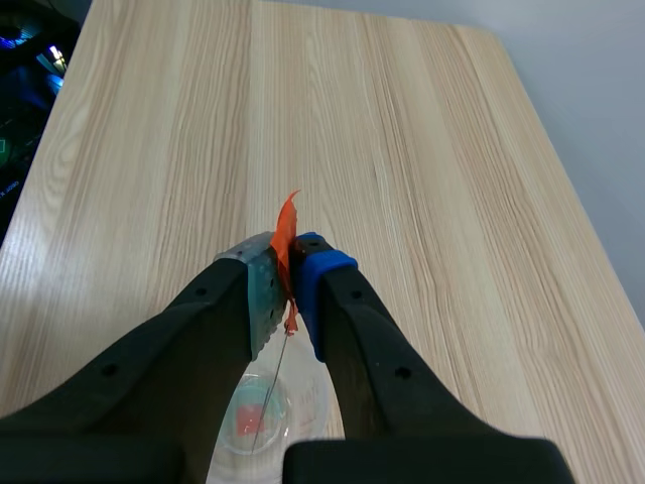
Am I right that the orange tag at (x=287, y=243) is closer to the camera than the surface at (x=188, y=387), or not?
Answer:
no
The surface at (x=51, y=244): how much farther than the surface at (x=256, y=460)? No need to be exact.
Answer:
around 5 centimeters
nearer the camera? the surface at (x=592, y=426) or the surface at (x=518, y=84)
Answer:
the surface at (x=592, y=426)
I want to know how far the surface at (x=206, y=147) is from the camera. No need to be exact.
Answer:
around 43 centimeters
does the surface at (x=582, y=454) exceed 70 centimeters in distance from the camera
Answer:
no
